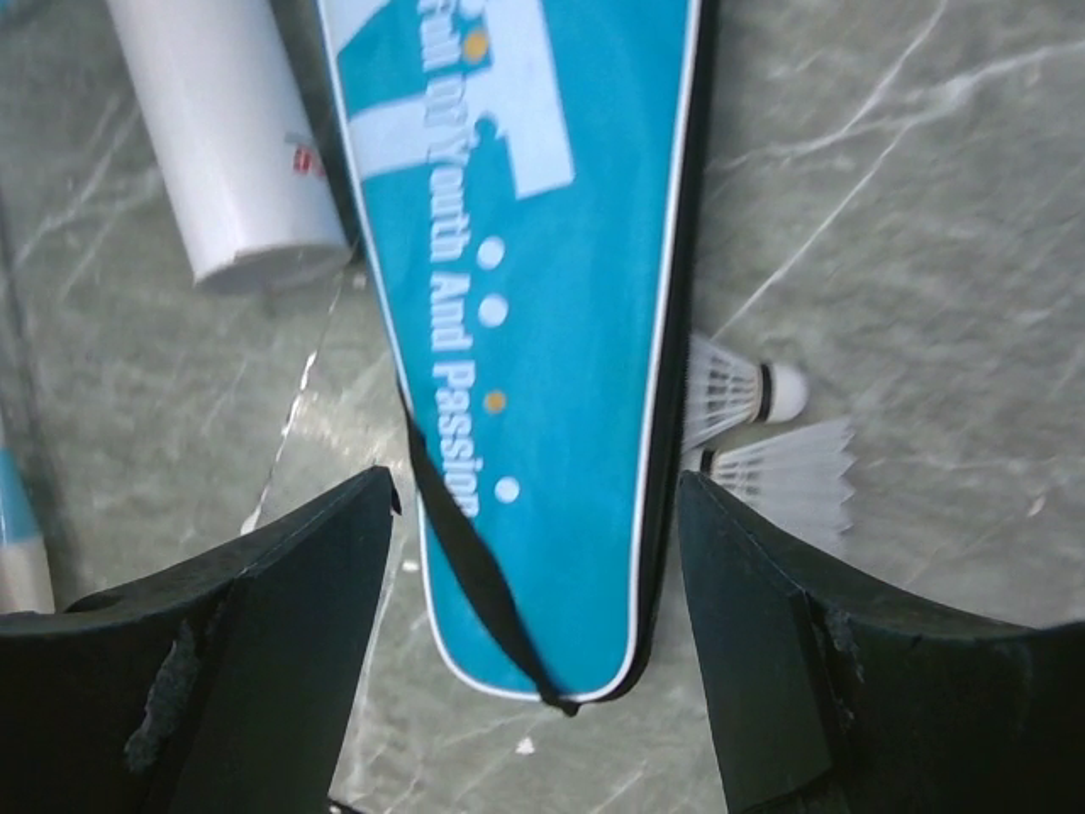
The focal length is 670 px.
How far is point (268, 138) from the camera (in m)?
0.269
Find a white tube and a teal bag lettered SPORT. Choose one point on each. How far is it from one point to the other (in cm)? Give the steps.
White tube: at (216, 85), depth: about 26.3 cm
Teal bag lettered SPORT: at (521, 134), depth: about 27.3 cm
Offset across the image: about 12.3 cm
Depth offset = 27.3 - 26.3 = 1.0 cm
Straight-line distance = sqrt(offset across the image^2 + depth offset^2) = sqrt(12.3^2 + 1.0^2) = 12.3 cm
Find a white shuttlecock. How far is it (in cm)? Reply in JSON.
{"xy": [733, 390], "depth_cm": 28.4}
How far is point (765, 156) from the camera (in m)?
0.298
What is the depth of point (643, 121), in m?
0.255
